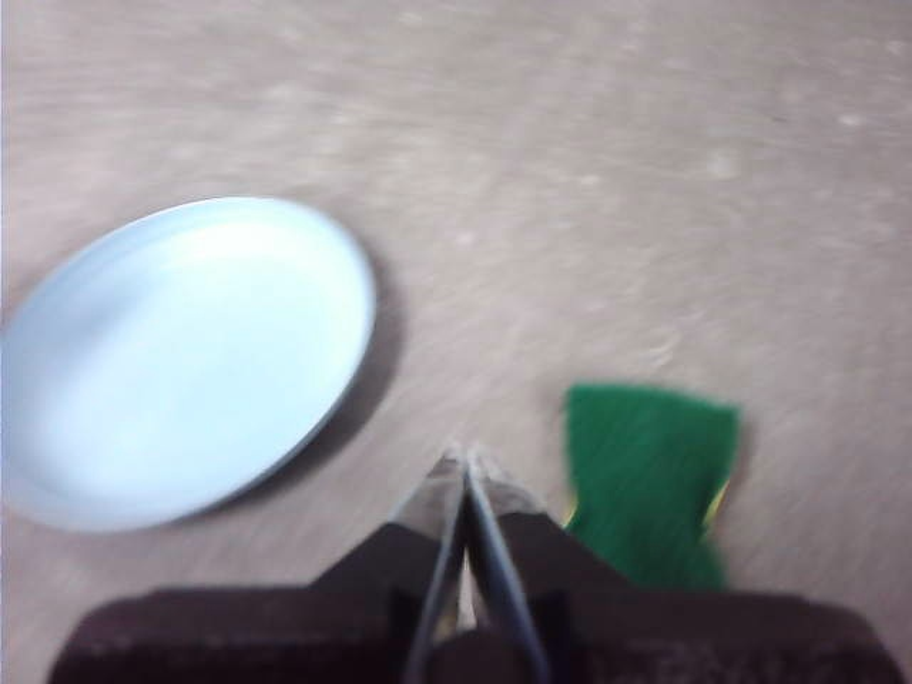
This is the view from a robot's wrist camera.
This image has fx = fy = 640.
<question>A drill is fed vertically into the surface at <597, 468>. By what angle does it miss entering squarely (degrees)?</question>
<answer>7</answer>
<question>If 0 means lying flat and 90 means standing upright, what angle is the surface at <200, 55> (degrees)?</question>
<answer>0</answer>
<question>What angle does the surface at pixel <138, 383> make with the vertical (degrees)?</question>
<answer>89</answer>
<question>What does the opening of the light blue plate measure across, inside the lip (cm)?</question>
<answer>19.1</answer>
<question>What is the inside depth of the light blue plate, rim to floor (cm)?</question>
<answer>1.9</answer>
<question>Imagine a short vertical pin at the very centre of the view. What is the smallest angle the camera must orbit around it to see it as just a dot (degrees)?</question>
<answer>36</answer>
